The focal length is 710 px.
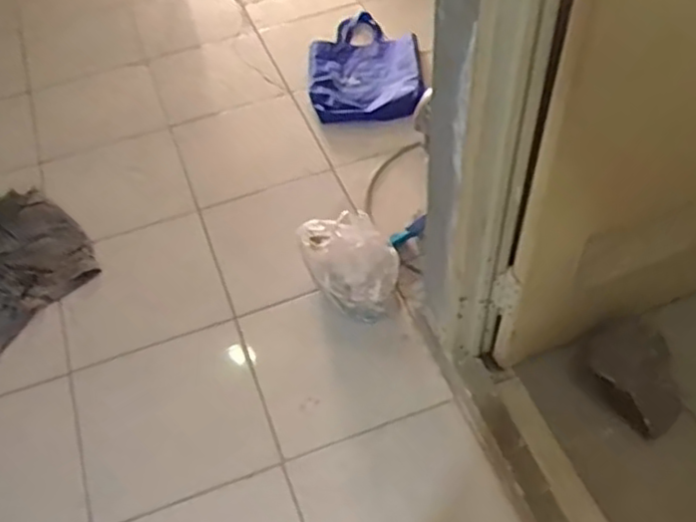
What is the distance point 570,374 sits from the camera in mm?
1598

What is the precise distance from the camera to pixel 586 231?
4.506 ft

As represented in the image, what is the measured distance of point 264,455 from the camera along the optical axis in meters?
1.548

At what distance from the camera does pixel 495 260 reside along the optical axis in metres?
1.376

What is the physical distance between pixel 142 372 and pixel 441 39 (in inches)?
42.43

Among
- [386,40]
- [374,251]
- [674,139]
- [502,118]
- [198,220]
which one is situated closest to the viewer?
[502,118]

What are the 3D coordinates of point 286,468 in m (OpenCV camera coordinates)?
(-0.132, 0.448, 1.538)

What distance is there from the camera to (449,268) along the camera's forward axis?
147.9 centimetres

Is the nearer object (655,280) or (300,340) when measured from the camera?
(655,280)

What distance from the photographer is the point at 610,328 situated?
5.139 feet

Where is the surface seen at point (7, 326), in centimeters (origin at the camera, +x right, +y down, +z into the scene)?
(-87.2, 16.7, 182.6)

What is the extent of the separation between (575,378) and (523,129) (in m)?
0.701

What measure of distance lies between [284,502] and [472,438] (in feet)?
1.381

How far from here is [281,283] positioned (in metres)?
2.054

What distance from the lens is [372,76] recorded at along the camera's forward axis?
97.66 inches

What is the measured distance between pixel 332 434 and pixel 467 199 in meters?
0.634

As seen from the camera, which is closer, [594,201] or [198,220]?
[594,201]

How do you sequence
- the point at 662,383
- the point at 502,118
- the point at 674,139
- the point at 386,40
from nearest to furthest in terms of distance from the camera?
1. the point at 502,118
2. the point at 674,139
3. the point at 662,383
4. the point at 386,40

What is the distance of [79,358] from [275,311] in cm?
49.9

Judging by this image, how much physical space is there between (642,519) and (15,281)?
165.2 centimetres

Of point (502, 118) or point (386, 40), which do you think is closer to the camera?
point (502, 118)

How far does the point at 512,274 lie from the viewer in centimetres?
141.9

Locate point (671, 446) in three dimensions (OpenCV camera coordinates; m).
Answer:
(0.690, 0.396, 1.520)
